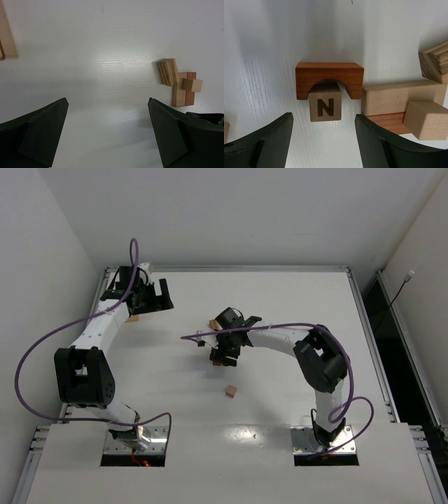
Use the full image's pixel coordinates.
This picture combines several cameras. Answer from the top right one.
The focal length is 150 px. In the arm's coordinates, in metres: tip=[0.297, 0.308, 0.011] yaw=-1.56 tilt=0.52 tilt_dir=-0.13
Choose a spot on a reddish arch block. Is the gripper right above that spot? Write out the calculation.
Reddish arch block: pixel (329, 72)
Where the gripper would land: (322, 118)
Offset right in the image: about 0.006 m
Offset up in the image: about 0.044 m
Image right, in the arm's axes = (cos(yaw), sin(yaw)) = (cos(-1.56), sin(-1.56)) = (0.011, -1.000)
Image up, in the arm's axes = (-sin(yaw), cos(yaw)) = (1.000, 0.011)
Move = offset right * image right + offset up * image up = 0.006 * (0.011, -1.000) + 0.044 * (1.000, 0.011) = (0.044, -0.006) m
Target = tip + move = (0.297, 0.308) + (0.044, -0.006) = (0.341, 0.302) m
Distance to move = sqrt(0.044^2 + (-0.006)^2) = 0.044 m
Lined up (within 0.02 m)? 0.044 >= 0.02, so no
